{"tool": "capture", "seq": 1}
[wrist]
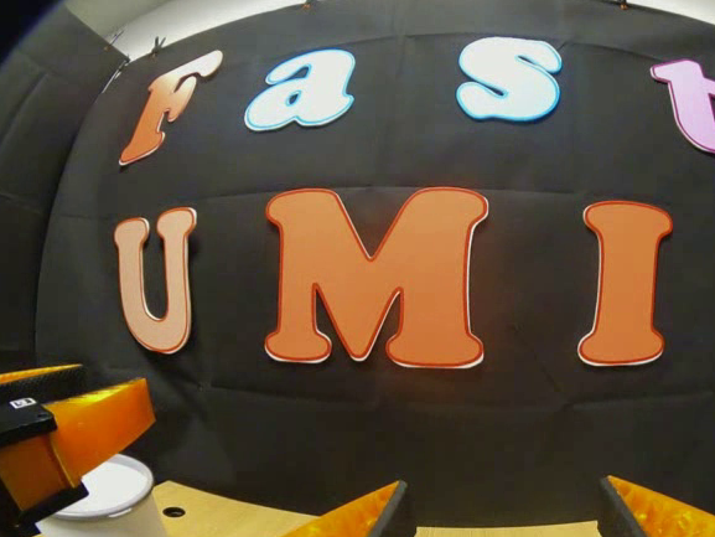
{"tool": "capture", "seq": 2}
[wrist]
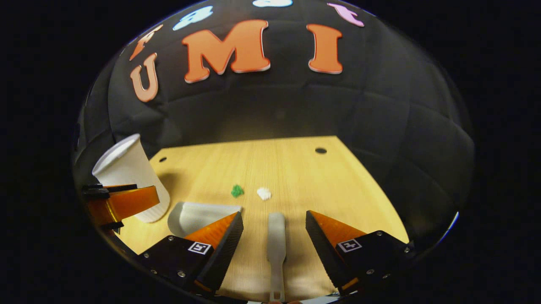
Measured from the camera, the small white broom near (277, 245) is 7.3 inches away.
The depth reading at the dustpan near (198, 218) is 9.5 inches.
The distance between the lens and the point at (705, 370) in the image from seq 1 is 16.9 inches.
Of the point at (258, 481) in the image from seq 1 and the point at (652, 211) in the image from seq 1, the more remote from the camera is the point at (258, 481) in the image from seq 1.
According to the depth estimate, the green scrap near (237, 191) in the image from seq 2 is 13.6 inches from the camera.
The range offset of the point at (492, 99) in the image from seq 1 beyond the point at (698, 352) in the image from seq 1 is 6.0 inches.
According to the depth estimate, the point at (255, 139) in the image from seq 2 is 24.1 inches from the camera.
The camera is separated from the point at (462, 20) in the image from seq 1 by 25.8 inches.
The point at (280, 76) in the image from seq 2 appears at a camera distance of 16.5 inches.
